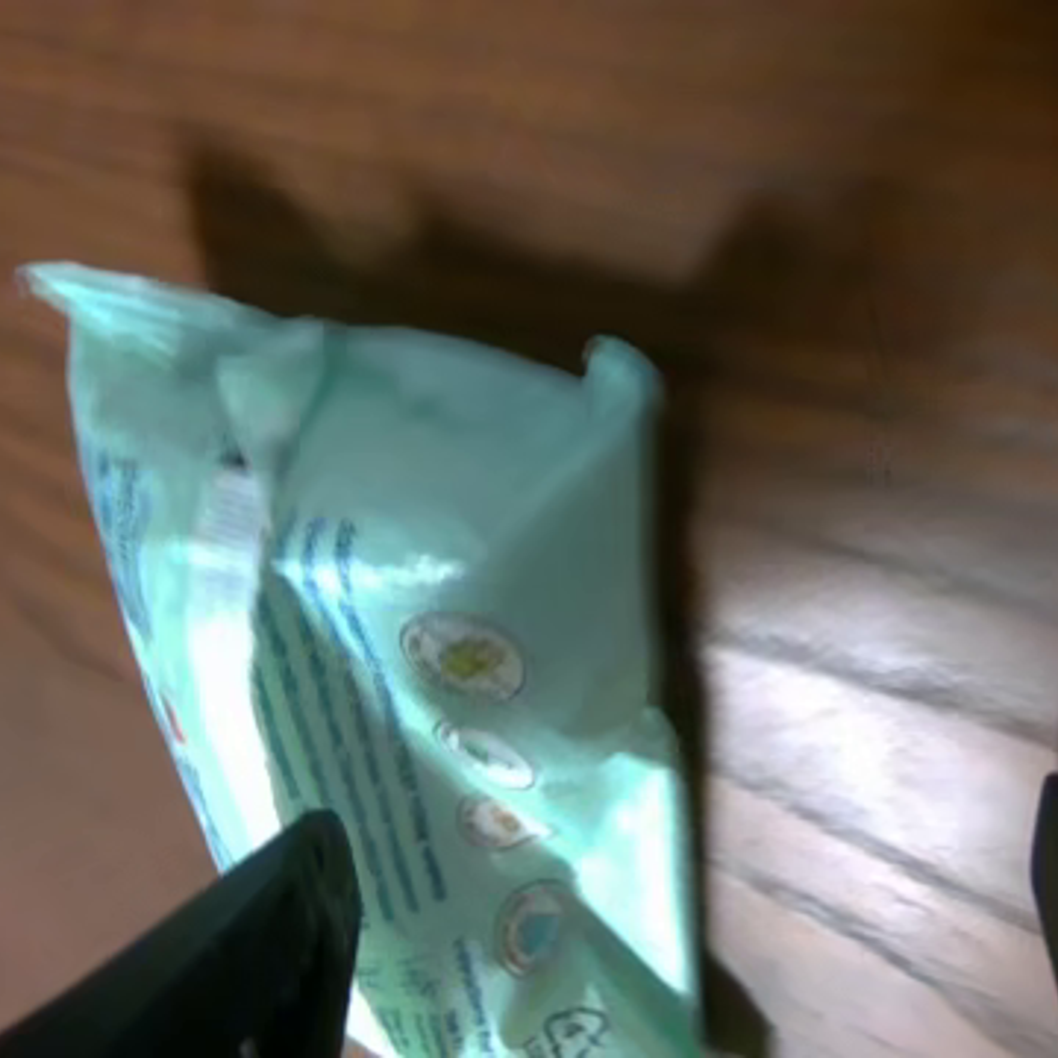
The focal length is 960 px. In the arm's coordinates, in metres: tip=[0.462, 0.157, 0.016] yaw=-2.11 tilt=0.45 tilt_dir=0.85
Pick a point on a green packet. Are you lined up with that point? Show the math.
Green packet: at (371, 518)
Spot straight below the gripper: (753, 750)
Offset right in the image ≈ -0.033 m
Offset up in the image ≈ 0.033 m
Image right, in the arm's axes = (cos(yaw), sin(yaw)) = (cos(-2.11), sin(-2.11)) = (-0.513, -0.858)
Image up, in the arm's axes = (-sin(yaw), cos(yaw)) = (0.858, -0.513)
Move = offset right · image right + offset up · image up = -0.033 · (-0.513, -0.858) + 0.033 · (0.858, -0.513) = (0.045, 0.011) m
New position = tip + move = (0.462, 0.157) + (0.045, 0.011) = (0.507, 0.168) m
Distance to move = √(0.045² + 0.011²) = 0.046 m
Lined up (within 0.02 m)? 0.046 ≥ 0.02, so no
